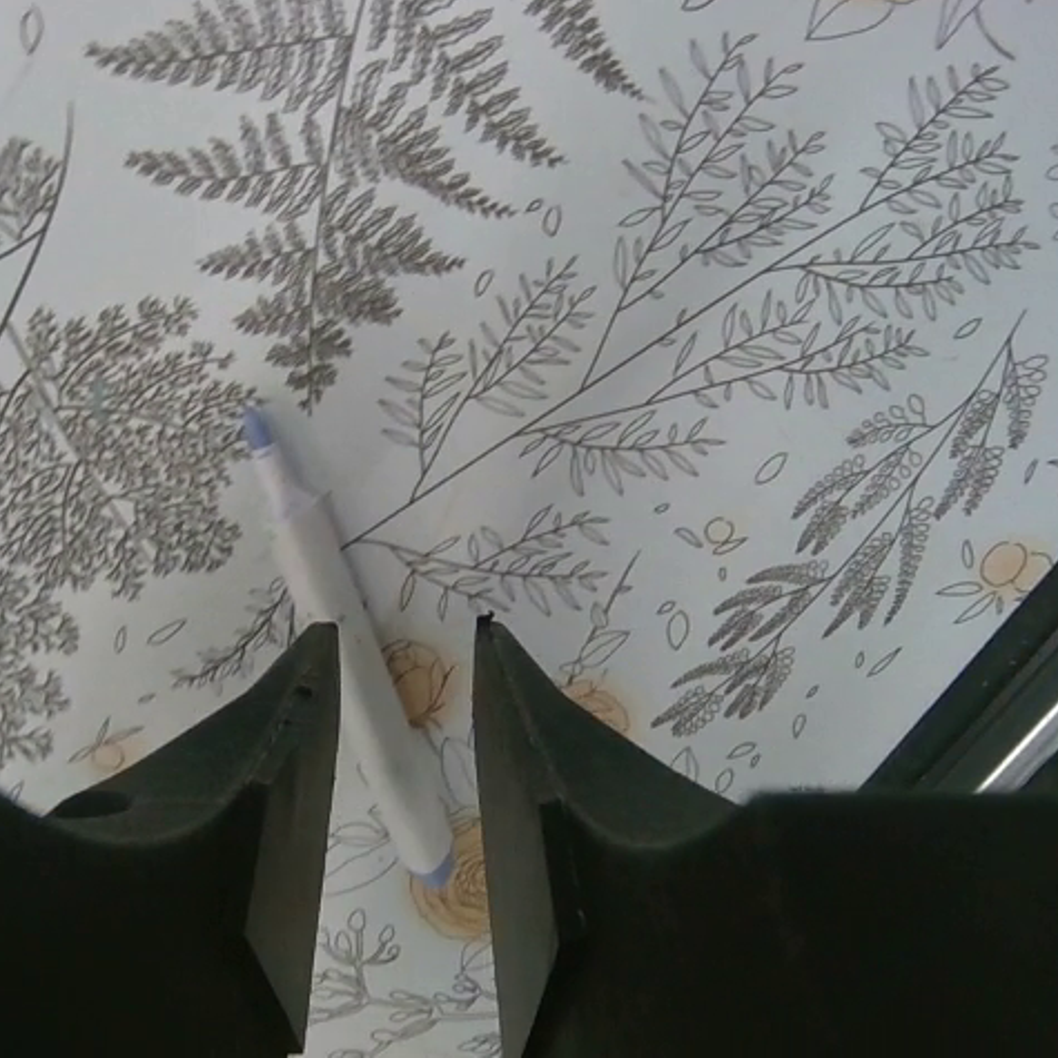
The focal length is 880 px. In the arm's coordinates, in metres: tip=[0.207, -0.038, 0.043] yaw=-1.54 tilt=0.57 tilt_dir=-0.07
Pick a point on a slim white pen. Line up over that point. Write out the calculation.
Slim white pen: at (321, 589)
Going straight down, the gripper lands at: (398, 576)
Offset right in the picture ≈ -0.016 m
Offset up in the picture ≈ -0.001 m
Picture right, in the arm's axes = (cos(yaw), sin(yaw)) = (cos(-1.54), sin(-1.54)) = (0.031, -1.000)
Picture up, in the arm's axes = (-sin(yaw), cos(yaw)) = (1.000, 0.031)
Move = offset right · picture right + offset up · picture up = -0.016 · (0.031, -1.000) + (-0.001) · (1.000, 0.031) = (-0.001, 0.016) m
Target = tip + move = (0.207, -0.038) + (-0.001, 0.016) = (0.206, -0.022) m
Length of the move = √((-0.001)² + 0.016²) = 0.016 m
Lined up before the move (within 0.02 m)? 0.016 < 0.02, so yes
